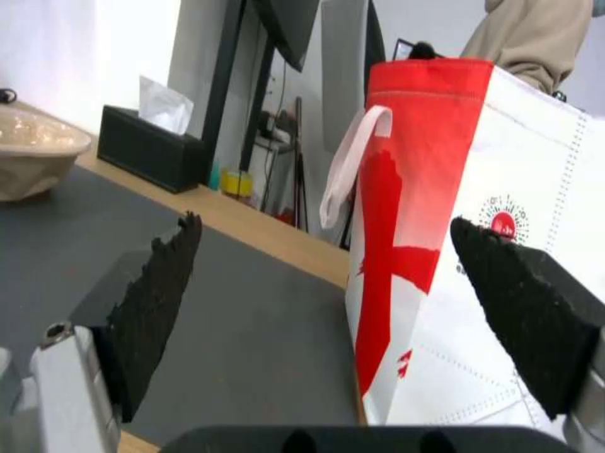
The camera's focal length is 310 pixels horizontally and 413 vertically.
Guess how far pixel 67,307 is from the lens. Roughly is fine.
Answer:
32 centimetres
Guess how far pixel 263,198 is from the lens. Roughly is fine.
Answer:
216 centimetres
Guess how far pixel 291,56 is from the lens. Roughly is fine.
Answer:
138 centimetres
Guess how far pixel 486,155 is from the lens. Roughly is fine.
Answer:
26 centimetres
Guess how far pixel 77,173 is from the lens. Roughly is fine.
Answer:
57 centimetres
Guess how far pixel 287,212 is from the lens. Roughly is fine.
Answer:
293 centimetres
